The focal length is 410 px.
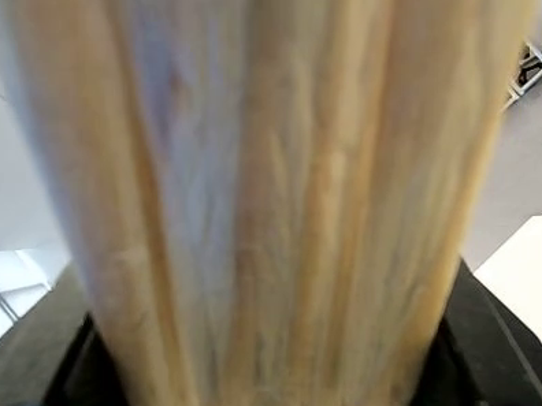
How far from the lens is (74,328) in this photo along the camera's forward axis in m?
0.06

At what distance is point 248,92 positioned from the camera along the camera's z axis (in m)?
0.05

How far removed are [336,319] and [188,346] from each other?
2.2 centimetres

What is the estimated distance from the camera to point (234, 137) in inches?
1.93

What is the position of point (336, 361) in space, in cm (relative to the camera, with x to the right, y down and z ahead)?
(1.0, 2.3, 6.2)

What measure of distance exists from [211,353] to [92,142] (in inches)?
1.34

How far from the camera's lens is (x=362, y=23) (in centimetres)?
4.4

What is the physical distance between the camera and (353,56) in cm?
4.5

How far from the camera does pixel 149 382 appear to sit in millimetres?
64

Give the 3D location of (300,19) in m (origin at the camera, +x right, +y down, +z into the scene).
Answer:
(0.003, -0.019, 0.044)

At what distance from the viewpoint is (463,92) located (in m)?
0.05

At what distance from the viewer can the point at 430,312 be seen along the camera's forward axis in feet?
0.20

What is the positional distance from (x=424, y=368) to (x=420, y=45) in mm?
47

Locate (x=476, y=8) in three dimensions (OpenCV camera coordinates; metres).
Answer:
(0.022, -0.020, 0.044)

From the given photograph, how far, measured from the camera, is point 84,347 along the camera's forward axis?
0.06m
